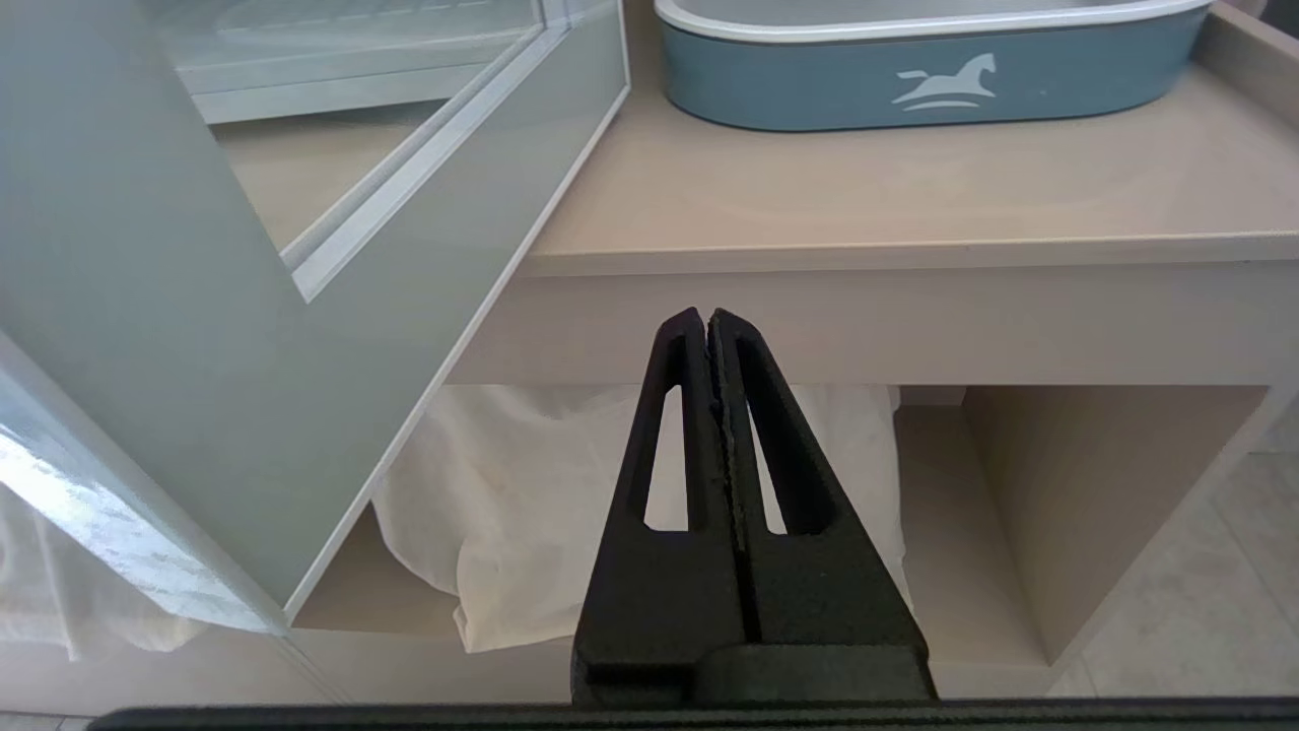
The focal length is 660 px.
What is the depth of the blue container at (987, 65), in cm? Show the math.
Actual span: about 30.5 cm
Edge pixels: (667, 65), (1184, 65)
Span in pixels = 1184 - 667 = 517 px
Depth = focal length * actual span / span in pixels = 660 * 30.5 / 517 = 38.9 cm
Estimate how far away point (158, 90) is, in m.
0.128
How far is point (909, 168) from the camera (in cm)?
36.3
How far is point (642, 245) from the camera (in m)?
0.329
